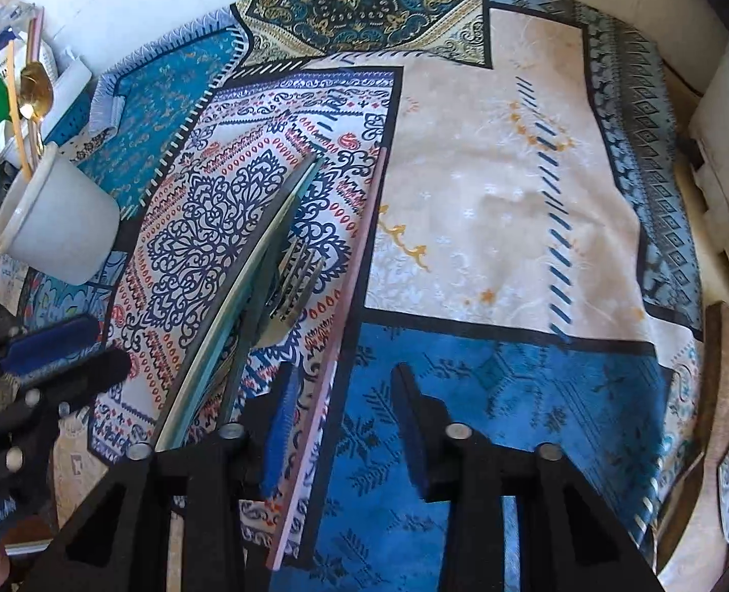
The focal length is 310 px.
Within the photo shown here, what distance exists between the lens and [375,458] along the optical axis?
0.13 m

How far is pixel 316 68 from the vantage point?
208 millimetres

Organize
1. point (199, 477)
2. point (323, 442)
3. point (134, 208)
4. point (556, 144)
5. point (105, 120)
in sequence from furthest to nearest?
1. point (105, 120)
2. point (134, 208)
3. point (556, 144)
4. point (323, 442)
5. point (199, 477)

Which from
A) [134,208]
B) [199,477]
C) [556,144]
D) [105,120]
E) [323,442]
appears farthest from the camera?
[105,120]

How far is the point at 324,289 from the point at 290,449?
80mm

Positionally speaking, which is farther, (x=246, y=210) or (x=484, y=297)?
(x=246, y=210)

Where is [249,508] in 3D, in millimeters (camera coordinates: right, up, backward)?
(-56, -108, -124)

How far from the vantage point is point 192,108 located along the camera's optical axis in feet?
0.73

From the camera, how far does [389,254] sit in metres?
0.15

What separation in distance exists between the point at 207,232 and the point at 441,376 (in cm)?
15.8

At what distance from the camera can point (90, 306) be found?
17.1cm

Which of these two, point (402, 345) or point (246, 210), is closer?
point (402, 345)

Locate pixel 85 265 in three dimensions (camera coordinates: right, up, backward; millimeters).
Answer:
(-211, 23, -167)

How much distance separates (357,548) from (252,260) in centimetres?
15.7

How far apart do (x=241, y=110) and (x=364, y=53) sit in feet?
0.38

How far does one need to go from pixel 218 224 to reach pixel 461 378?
0.532ft

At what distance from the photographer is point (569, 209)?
14.9 centimetres

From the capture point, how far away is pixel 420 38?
21.2 cm

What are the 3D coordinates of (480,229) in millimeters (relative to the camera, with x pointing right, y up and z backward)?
(60, 34, -152)

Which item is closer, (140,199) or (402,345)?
(402,345)

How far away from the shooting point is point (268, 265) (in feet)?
0.52

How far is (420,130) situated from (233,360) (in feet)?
0.57

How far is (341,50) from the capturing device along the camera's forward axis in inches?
8.52
